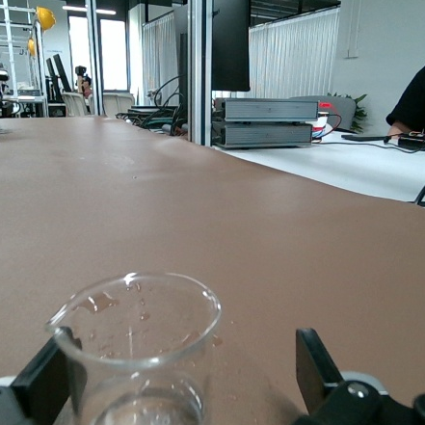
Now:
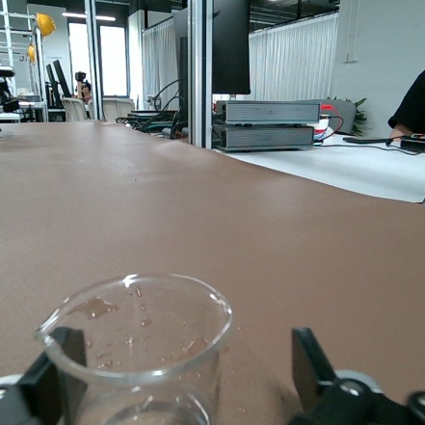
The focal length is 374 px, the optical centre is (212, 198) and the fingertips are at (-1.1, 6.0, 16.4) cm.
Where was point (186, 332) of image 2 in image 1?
[182, 325]
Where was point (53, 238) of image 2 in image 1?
[56, 235]
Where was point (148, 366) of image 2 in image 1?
[147, 355]
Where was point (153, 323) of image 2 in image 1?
[152, 317]
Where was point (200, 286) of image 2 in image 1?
[194, 284]
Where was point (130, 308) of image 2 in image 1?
[130, 303]
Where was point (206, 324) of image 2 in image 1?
[199, 318]
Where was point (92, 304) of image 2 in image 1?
[96, 299]
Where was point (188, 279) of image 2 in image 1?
[183, 278]
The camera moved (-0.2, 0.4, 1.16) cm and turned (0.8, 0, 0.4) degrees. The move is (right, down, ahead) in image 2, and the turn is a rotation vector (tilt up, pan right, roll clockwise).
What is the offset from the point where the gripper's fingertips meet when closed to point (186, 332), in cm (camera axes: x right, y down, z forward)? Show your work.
In image 1: (182, 325)
Lens distortion: small
Corrected for the turn = (182, 325) rotated by (-0.8, 0, -0.4) degrees = (183, 331)
Parallax in x = 183 − 186 = -3 px, too small to triangulate
Depth by eye ≈ 17.7 cm
Right of the camera = (x − centre x) × depth / focal length = (186 − 212) × 17.7 / 374 = -1.2 cm
Down from the camera = (y − centre y) × depth / focal length = (332 − 198) × 17.7 / 374 = 6.3 cm
From the fingertips = (right, down, depth) − fingertips = (-1.2, 6.3, 17.7) − (-1.1, 6.0, 16.4) = (-0.1, 0.3, 1.3) cm
Would the fingertips close on that exact spot? maybe
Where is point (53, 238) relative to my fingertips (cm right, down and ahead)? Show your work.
In image 1: (56, 235)
Lens distortion: small
Corrected for the turn = (56, 235) rotated by (-0.8, 0, -0.4) degrees = (56, 241)
Parallax in x = 56 − 53 = 3 px, too small to triangulate
Depth by eye ≈ 32.3 cm
Right of the camera = (x − centre x) × depth / focal length = (53 − 212) × 32.3 / 374 = -13.7 cm
Down from the camera = (y − centre y) × depth / focal length = (238 − 198) × 32.3 / 374 = 3.5 cm
From the fingertips = (right, down, depth) − fingertips = (-13.7, 3.5, 32.3) − (-1.1, 6.0, 16.4) = (-12.6, -2.5, 15.9) cm
Would the fingertips close on that exact spot? no
